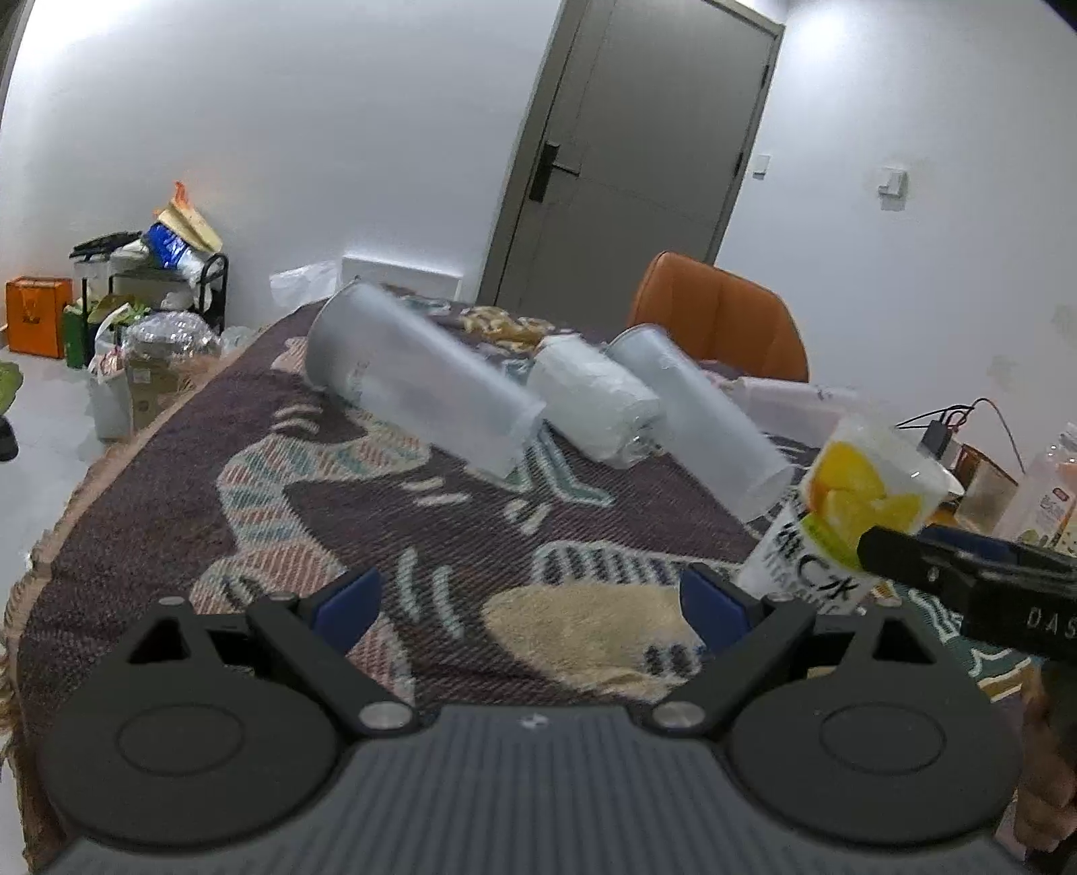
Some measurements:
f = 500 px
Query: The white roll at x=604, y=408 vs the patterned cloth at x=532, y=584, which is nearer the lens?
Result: The patterned cloth
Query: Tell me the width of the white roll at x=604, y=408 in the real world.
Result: Approx. 6.7 centimetres
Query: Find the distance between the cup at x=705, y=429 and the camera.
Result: Approx. 35.9 centimetres
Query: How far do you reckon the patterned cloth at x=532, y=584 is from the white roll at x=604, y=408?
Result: Approx. 14.9 centimetres
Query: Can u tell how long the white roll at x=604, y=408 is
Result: Approx. 10.4 centimetres
